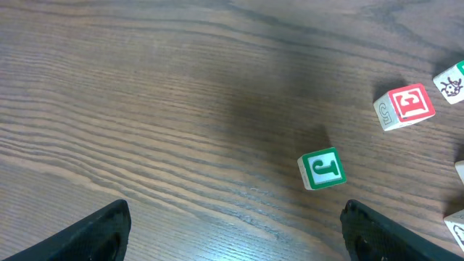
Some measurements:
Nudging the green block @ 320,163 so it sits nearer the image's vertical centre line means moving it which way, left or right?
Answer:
Left
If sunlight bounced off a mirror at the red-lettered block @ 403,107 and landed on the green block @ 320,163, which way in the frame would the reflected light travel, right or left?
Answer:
Left
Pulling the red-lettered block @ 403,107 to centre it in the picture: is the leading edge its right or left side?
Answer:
Left
